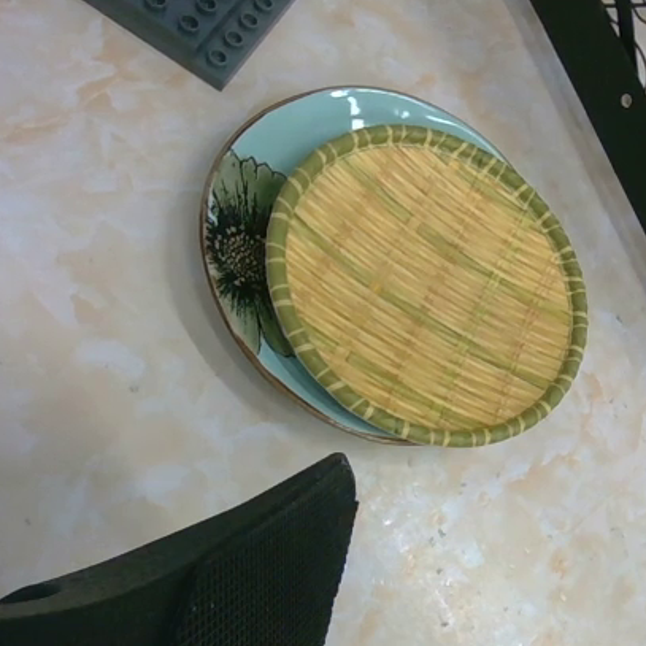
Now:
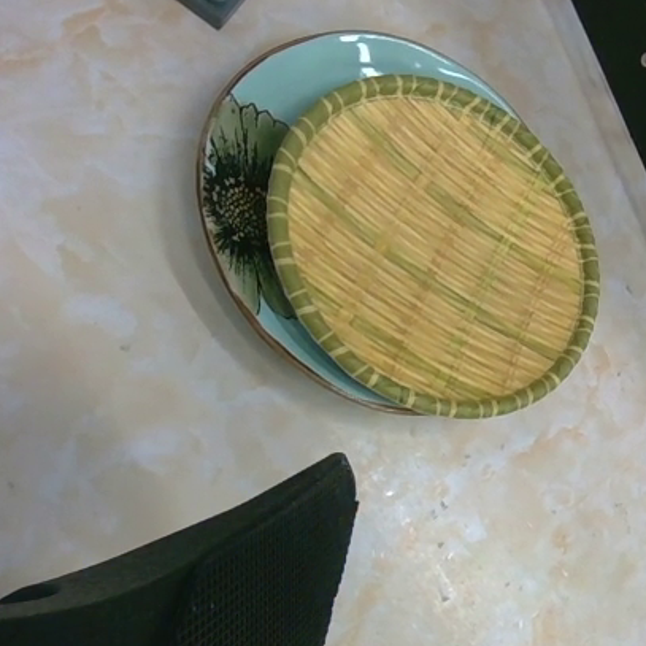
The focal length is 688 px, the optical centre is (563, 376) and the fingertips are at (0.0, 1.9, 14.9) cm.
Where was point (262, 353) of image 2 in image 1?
[263, 390]
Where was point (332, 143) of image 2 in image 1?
[327, 191]
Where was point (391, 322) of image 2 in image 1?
[385, 357]
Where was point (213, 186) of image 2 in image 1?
[215, 235]
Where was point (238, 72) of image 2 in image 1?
[238, 128]
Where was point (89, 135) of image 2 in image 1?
[100, 193]
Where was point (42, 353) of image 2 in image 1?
[56, 396]
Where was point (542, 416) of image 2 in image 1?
[536, 444]
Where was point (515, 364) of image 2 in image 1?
[506, 394]
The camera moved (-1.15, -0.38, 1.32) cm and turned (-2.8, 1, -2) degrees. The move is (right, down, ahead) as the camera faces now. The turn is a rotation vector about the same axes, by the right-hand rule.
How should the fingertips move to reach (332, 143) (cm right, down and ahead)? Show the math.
In image 1: (327, 191)
Lens distortion: small
Without the rotation = (327, 191) rotated by (2.8, -1, 2) degrees = (317, 145)
Disparity in x = 317 - 332 = -15 px
Pixels from centre = 317 - 563 = -246 px
Depth = (focal length * move right - pixels from centre * move ahead) / disparity = (688 * (-1.15) - (-246) * 1.32) / (-15) = (-791.2 - (-324.72)) / (-15) = -466.48 / (-15) = 31.1 cm
Right of the camera = (x - centre x) * depth / focal length = (332 - 563) * 31.1 / 688 = -10.4 cm
Down from the camera = (y - centre y) * depth / focal length = (143 - 376) * 31.1 / 688 = -10.5 cm
From the fingertips = (right, down, depth) - fingertips = (-10.4, -10.5, 31.1) - (0.0, 1.9, 14.9) = (-10.4, -12.4, 16.2) cm
Is that point where the fingertips would close? no
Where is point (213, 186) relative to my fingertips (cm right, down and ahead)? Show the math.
In image 1: (215, 235)
Lens distortion: small, but the point shifts too little to triangulate reliably
Depth by eye ~ 28.8 cm
Right of the camera ~ -14.8 cm
Down from the camera ~ -8.0 cm
From the fingertips = (right, down, depth) - fingertips = (-14.8, -8.0, 28.8) - (0.0, 1.9, 14.9) = (-14.8, -9.9, 13.9) cm
Is that point where the fingertips would close? no
